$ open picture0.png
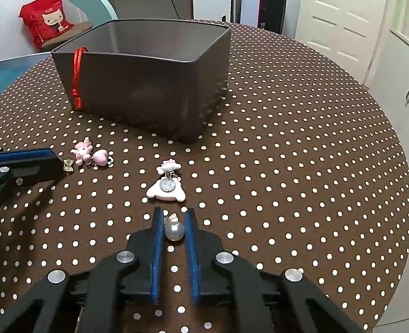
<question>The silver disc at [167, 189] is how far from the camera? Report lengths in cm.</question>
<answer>13.8 centimetres</answer>
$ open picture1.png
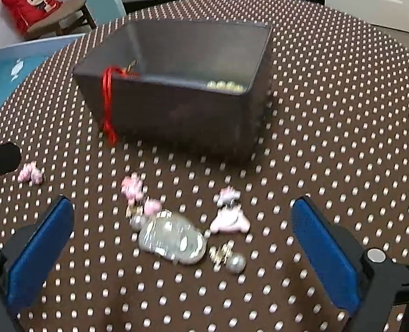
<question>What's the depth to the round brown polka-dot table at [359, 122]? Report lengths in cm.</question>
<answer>21.1 centimetres</answer>
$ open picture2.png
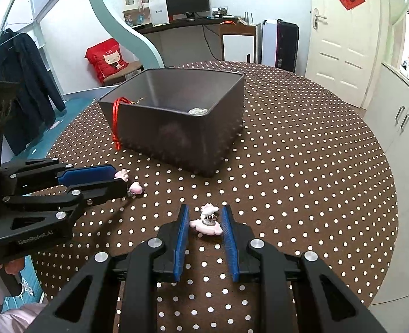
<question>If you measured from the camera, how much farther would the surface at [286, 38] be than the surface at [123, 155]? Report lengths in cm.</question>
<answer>91.9 centimetres</answer>
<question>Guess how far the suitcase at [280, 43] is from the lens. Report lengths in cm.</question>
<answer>118.4 centimetres</answer>
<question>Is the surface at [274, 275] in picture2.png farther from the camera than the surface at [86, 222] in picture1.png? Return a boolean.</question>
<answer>false</answer>
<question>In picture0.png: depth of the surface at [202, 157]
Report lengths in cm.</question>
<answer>16.5 centimetres</answer>
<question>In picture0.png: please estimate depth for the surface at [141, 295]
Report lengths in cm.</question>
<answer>6.2 centimetres</answer>
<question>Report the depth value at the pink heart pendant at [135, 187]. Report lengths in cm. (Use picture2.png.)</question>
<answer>15.6 centimetres</answer>
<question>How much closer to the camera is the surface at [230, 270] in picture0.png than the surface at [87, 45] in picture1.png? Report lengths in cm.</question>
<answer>28.9 centimetres</answer>
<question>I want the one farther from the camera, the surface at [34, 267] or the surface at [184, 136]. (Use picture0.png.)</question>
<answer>the surface at [184, 136]</answer>
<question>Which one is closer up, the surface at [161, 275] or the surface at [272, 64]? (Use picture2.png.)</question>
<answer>the surface at [161, 275]</answer>
